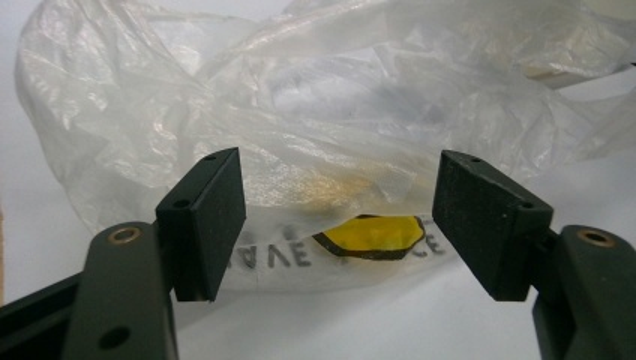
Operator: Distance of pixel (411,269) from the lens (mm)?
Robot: 193 mm
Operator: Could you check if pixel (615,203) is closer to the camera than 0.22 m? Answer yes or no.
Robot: No
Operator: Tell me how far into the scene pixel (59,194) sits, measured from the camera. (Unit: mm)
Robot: 177 mm
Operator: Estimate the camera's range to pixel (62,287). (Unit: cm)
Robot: 6.5 cm
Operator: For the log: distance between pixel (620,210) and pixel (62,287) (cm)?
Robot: 36.9 cm
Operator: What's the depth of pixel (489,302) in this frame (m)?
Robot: 0.192 m
